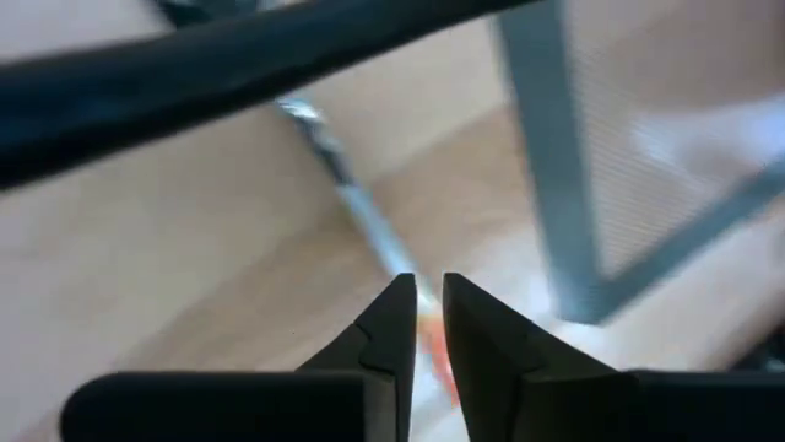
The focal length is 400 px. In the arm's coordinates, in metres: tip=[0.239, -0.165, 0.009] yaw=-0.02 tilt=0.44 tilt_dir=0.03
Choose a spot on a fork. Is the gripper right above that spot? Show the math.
Fork: pixel (355, 204)
Where the gripper would land: (402, 268)
Error right in the image ≈ -0.015 m
Error up in the image ≈ 0.023 m
Image right, in the arm's axes = (cos(yaw), sin(yaw)) = (cos(-0.02), sin(-0.02)) = (1.000, -0.020)
Image up, in the arm's axes = (-sin(yaw), cos(yaw)) = (0.020, 1.000)
Move = error right * image right + error up * image up = -0.015 * (1.000, -0.020) + 0.023 * (0.020, 1.000) = (-0.015, 0.023) m
Target = tip + move = (0.239, -0.165) + (-0.015, 0.023) = (0.224, -0.142) m
Length of the move = sqrt((-0.015)^2 + 0.023^2) = 0.027 m
Lined up (within 0.02 m)? 0.027 >= 0.02, so no
